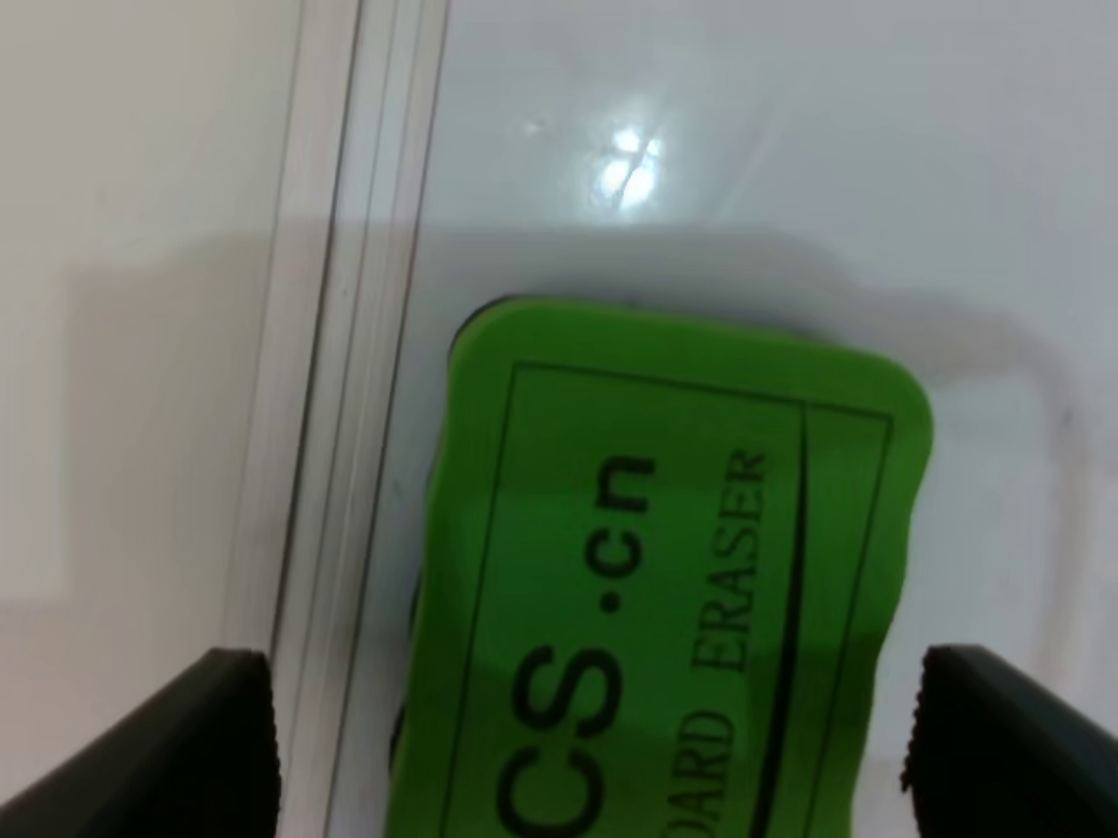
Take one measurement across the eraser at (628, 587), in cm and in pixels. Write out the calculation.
Real span ≈ 5.4 cm
Opposite edges: (425, 561), (889, 621)
Span in the image = √((889 - 425)² + (621 - 561)²) = 468 px
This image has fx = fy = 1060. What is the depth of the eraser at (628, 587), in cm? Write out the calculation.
Distance = focal length · real span / span in the image = 1060 · 5.4 / 468 = 12.2 cm
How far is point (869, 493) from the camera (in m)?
0.12
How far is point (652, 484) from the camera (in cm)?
11.8
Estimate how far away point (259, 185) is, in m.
0.13
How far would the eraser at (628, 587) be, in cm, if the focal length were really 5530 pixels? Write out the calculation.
Distance = focal length · real span / span in the image = 5530 · 5.4 / 468 = 63.8 cm
